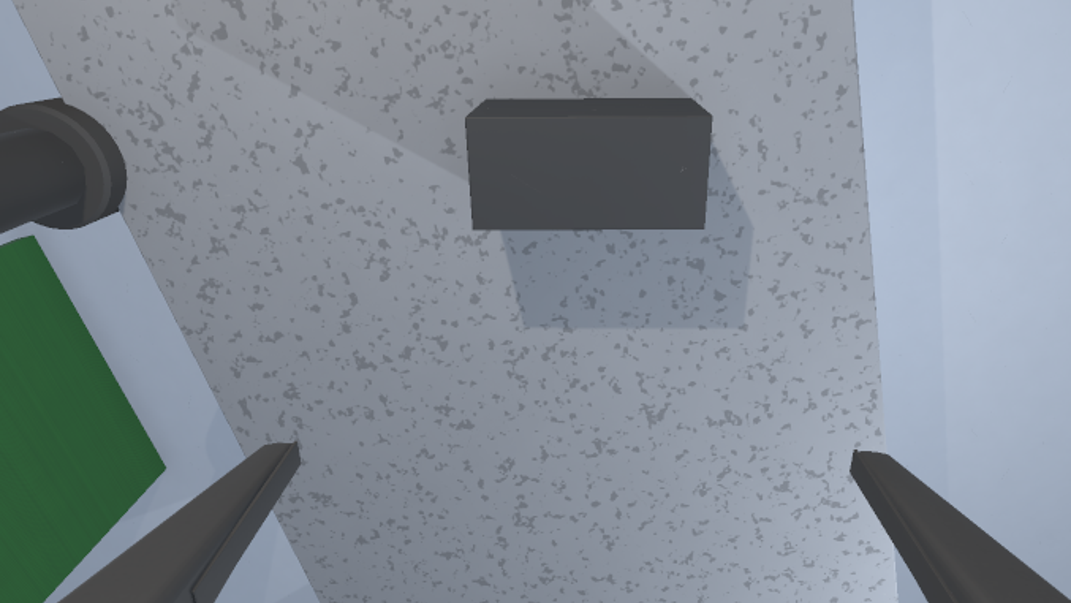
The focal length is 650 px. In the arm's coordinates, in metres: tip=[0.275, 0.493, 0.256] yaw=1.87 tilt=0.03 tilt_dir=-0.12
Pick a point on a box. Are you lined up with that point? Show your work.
Box: pixel (589, 163)
Spot straight below the gripper: (583, 159)
Gap right in the picture: about 0.004 m
Gap up in the picture: about -0.002 m
Picture right, in the arm's axes = (cos(yaw), sin(yaw)) = (cos(1.87), sin(1.87)) = (-0.295, 0.956)
Picture up, in the arm's axes = (-sin(yaw), cos(yaw)) = (-0.956, -0.295)
Move = gap right * picture right + gap up * picture up = 0.004 * (-0.295, 0.956) + (-0.002) * (-0.956, -0.295) = (0.001, 0.004) m
Target = tip + move = (0.275, 0.493) + (0.001, 0.004) = (0.276, 0.497) m
Length of the move = sqrt(0.001^2 + 0.004^2) = 0.004 m
Lined up (within 0.02 m)? 0.004 < 0.02, so yes
